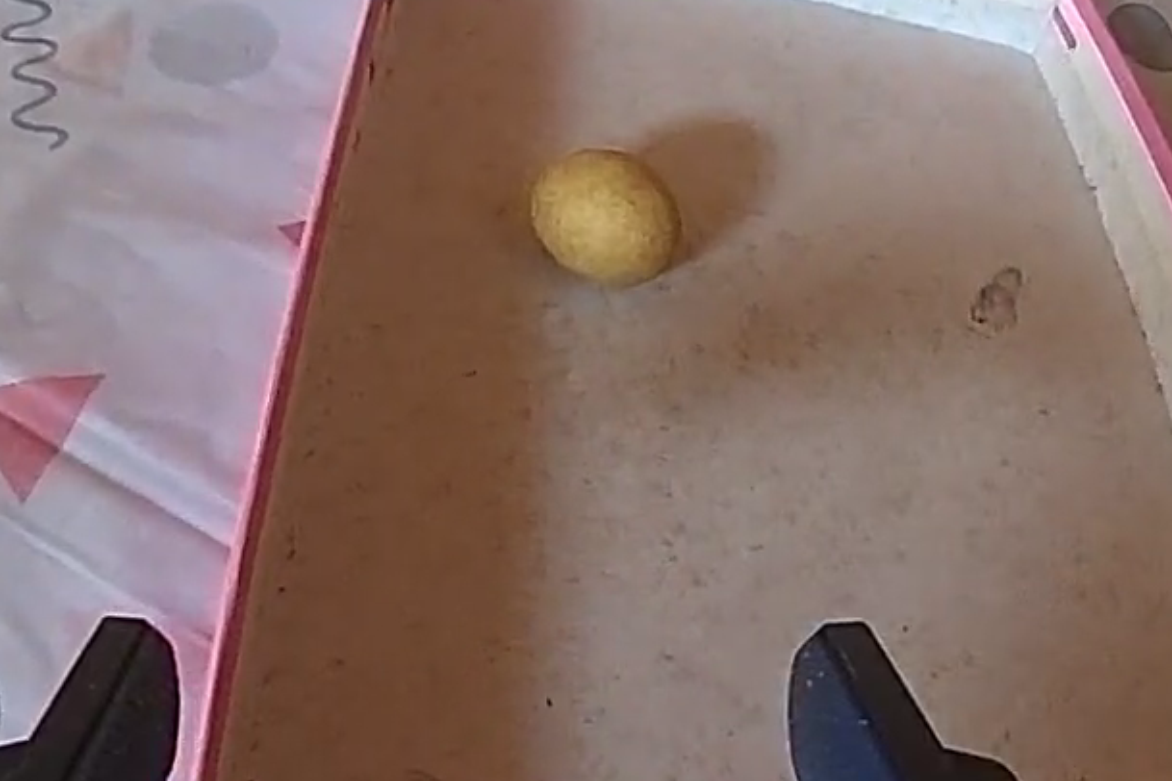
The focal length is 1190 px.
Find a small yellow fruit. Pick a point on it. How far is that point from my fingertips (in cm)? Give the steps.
Where the fingertips would meet: at (477, 632), depth ≈ 13.1 cm
Small yellow fruit: at (601, 214), depth ≈ 21.3 cm
Forward = object depth - fingertip depth = 21.3 - 13.1 = 8.2 cm
Right of the fingertips ≈ 2.2 cm
Down from the fingertips ≈ -5.5 cm
Distance = sqrt(forward^2 + right^2 + down^2) = sqrt(8.2^2 + 2.2^2 + (-5.5)^2) = 10.1 cm
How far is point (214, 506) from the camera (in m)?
0.19
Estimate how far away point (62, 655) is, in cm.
16.6
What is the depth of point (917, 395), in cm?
22.1
